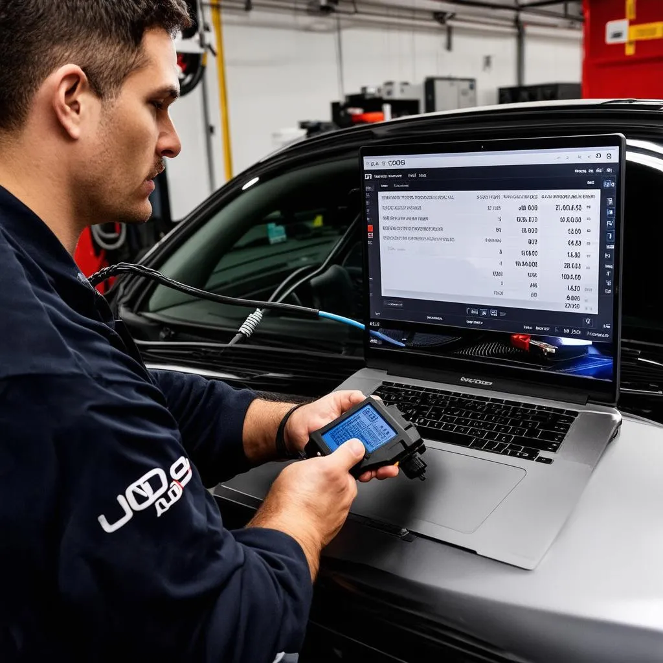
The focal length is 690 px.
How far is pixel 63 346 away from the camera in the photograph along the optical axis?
58 centimetres

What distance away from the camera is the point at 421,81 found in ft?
26.7

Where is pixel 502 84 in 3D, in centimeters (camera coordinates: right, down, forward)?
(241, -347, 971)

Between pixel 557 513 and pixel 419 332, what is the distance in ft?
1.39

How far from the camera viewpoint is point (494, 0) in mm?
8828

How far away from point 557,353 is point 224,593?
593 millimetres

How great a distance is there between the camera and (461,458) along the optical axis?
889 millimetres

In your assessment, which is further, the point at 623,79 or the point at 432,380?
the point at 623,79

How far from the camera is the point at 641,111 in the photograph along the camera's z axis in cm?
112

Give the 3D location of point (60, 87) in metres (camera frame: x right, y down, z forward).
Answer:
(-0.27, -0.24, 0.69)

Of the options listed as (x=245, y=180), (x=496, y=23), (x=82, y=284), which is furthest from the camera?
(x=496, y=23)

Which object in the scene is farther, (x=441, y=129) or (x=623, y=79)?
(x=623, y=79)

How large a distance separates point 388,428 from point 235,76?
5820 millimetres

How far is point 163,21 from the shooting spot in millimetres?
785

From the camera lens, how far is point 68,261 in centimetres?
71

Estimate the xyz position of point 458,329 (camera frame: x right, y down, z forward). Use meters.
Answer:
(0.20, 0.00, 1.08)

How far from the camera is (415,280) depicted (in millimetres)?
1095

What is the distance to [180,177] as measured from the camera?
5.92 m

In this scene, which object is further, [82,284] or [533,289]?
[533,289]

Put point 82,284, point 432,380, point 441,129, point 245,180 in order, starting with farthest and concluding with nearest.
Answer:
point 245,180 > point 441,129 > point 432,380 > point 82,284

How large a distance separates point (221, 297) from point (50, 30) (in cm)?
69

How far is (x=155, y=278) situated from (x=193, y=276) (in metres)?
0.35

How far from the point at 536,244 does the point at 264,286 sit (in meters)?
1.00
